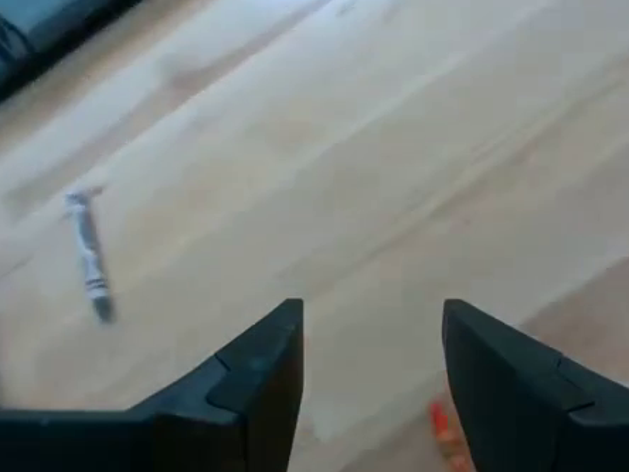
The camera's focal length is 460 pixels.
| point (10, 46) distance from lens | 33 cm. |
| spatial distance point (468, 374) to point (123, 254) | 25 cm. |
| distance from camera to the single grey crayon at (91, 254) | 30 cm. |
